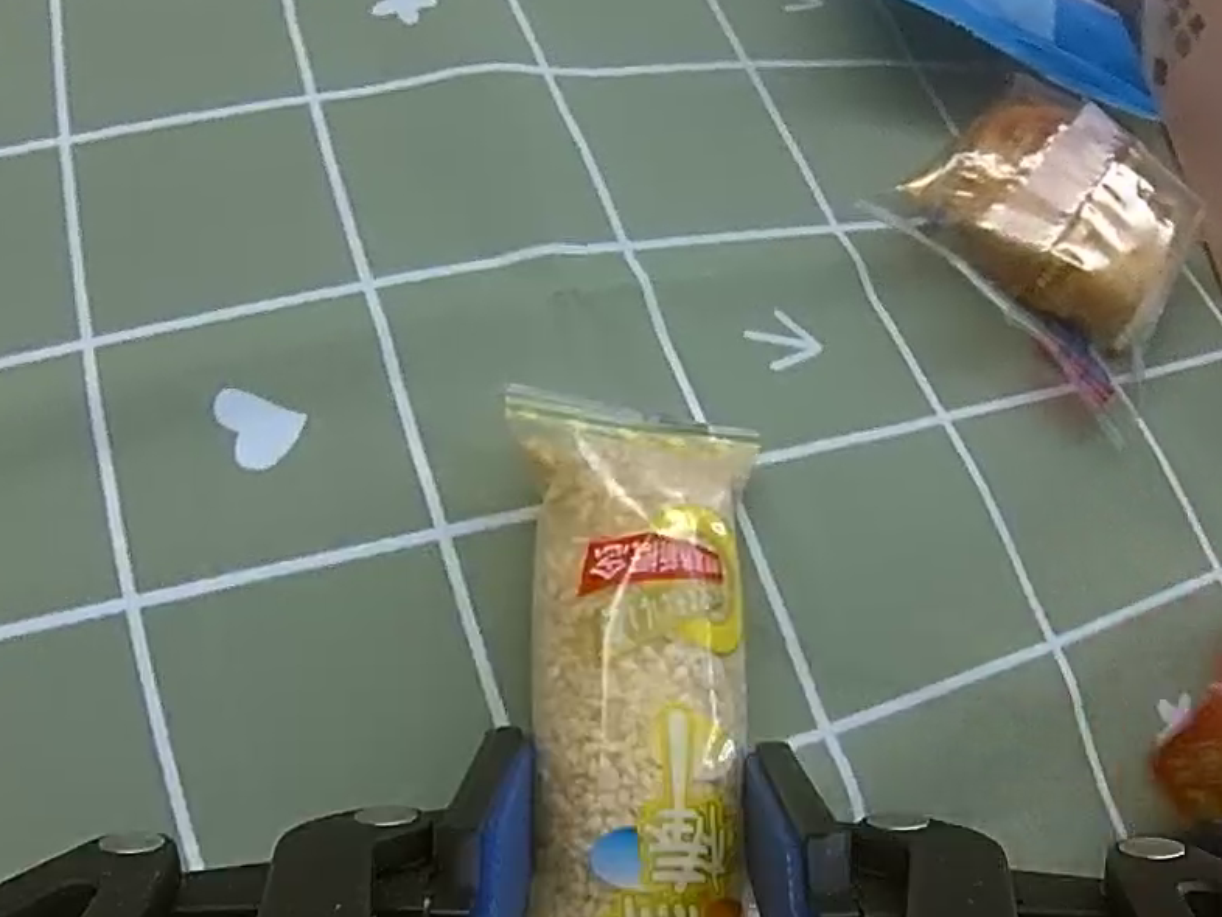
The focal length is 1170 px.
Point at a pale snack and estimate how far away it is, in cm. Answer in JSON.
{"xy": [638, 597], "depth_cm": 15.0}
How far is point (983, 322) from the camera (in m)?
0.234
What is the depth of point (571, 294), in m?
0.209
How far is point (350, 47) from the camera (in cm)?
22.4
